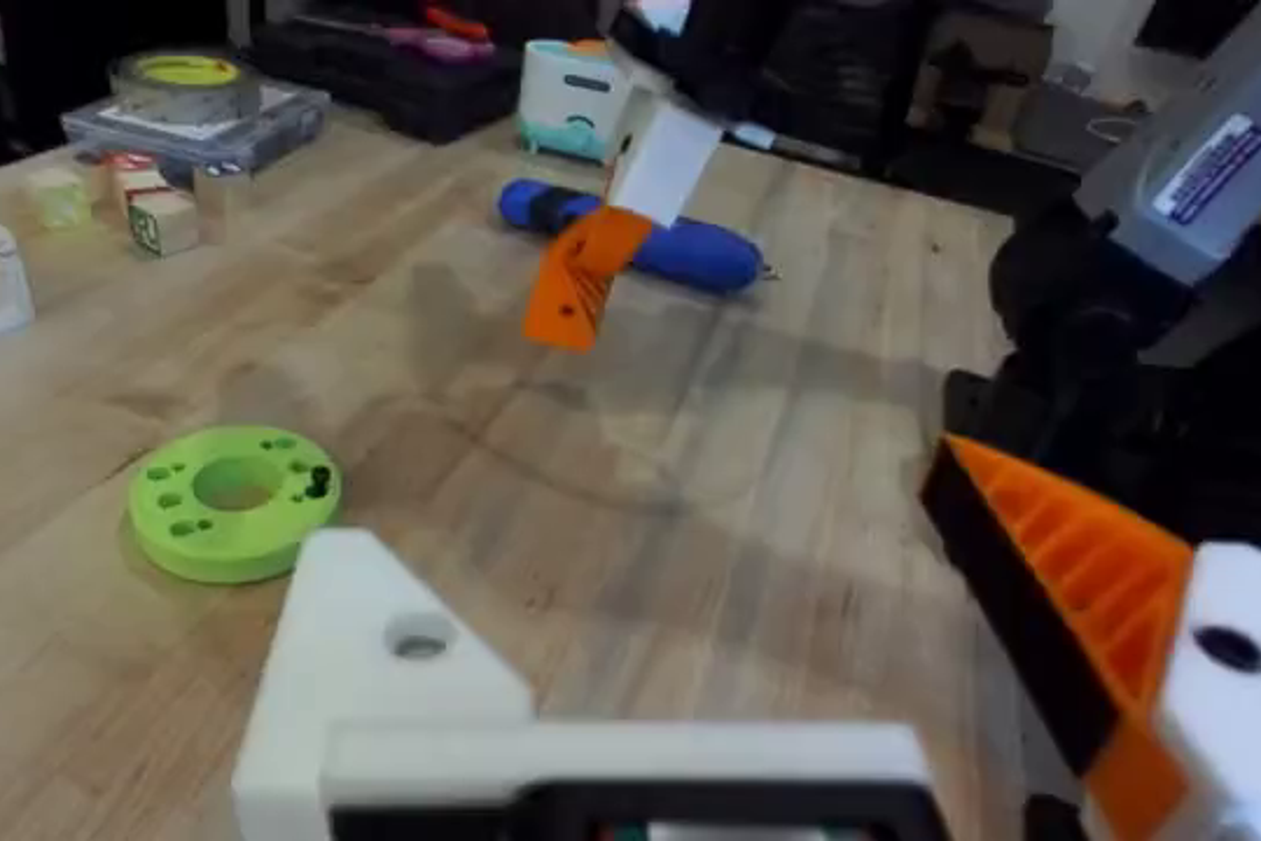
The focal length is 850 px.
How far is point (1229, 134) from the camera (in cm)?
34.9
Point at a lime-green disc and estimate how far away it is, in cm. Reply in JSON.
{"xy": [237, 489], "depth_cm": 39.4}
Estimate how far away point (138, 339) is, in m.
0.484
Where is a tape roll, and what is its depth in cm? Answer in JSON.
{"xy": [178, 85], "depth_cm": 65.7}
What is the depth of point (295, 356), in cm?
49.3
